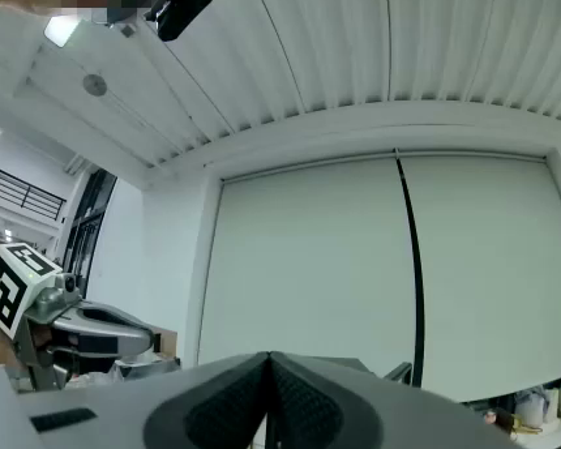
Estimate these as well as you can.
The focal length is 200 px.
distance camera pixel (261, 86)
In feet, please.
=> roughly 5.0 ft
Distance, pixel (350, 107) to pixel (261, 86)? In feet, please.
=> roughly 2.6 ft
What's farther from the viewpoint: pixel (350, 107) or pixel (161, 213)?
=> pixel (161, 213)
I'd like the distance from the camera to pixel (356, 89). In feet, please.
=> roughly 4.8 ft
What's the distance from my viewpoint to pixel (171, 239)? In feet, please.
=> roughly 6.0 ft
What is the depth value of pixel (373, 332)? In feet, please.
=> roughly 3.8 ft
